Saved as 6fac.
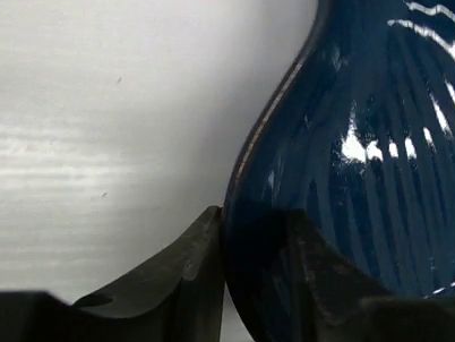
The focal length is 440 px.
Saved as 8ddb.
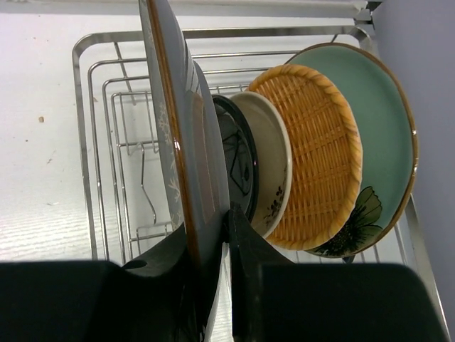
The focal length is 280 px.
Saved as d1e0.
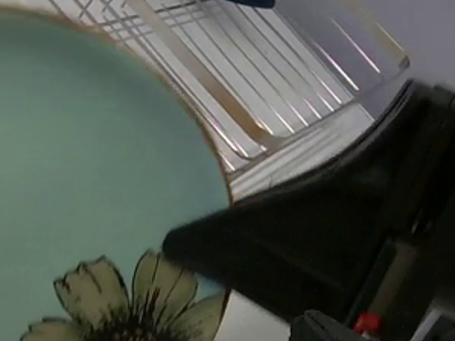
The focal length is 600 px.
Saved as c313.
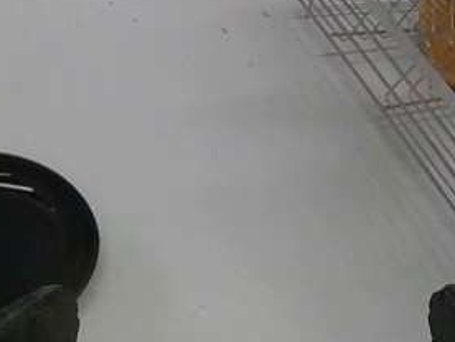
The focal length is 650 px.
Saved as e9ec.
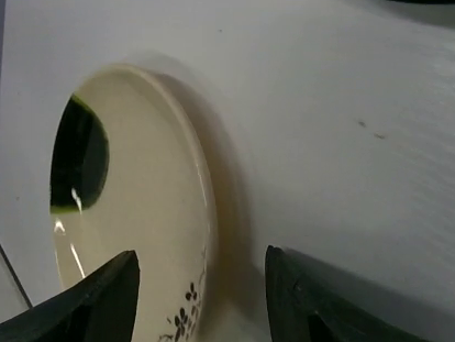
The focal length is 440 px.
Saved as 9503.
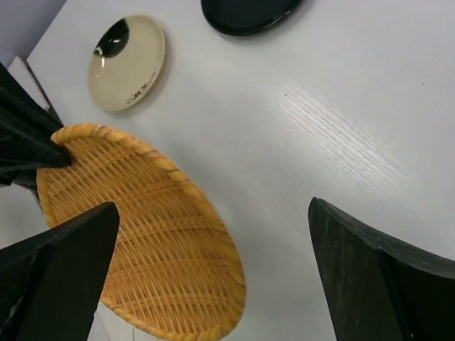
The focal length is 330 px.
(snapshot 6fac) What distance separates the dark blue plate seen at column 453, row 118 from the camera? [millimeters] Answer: about 152 mm
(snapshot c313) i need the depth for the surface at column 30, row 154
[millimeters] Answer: about 507 mm
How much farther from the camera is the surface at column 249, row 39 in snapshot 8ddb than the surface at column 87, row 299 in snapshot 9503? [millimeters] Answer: 291 mm
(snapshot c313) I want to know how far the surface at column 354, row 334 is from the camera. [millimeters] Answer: about 473 mm
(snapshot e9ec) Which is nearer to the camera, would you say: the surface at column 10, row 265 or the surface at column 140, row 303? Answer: the surface at column 140, row 303
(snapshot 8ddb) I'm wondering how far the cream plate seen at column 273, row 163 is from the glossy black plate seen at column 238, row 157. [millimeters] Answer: about 30 mm
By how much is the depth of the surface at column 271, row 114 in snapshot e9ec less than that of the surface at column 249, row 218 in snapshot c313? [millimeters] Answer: 373 mm
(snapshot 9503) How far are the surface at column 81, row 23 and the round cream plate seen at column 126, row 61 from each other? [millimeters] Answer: about 169 mm
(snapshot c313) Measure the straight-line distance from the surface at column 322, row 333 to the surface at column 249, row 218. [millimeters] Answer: about 110 mm
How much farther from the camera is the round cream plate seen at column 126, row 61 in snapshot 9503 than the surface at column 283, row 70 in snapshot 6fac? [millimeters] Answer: 335 mm
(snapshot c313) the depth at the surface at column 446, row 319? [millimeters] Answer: about 134 mm
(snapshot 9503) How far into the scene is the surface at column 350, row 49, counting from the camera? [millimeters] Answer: about 335 mm
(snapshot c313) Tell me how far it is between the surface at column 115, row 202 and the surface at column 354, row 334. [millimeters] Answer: about 207 mm
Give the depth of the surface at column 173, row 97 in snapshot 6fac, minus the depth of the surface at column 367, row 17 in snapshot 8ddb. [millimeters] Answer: -326 mm
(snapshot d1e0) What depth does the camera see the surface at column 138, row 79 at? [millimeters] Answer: about 234 mm
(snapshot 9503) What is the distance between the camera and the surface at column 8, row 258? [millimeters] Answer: about 83 mm
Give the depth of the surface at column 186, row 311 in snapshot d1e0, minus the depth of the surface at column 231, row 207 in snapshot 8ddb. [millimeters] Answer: 124 mm
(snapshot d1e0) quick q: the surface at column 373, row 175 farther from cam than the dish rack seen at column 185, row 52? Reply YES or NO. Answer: NO
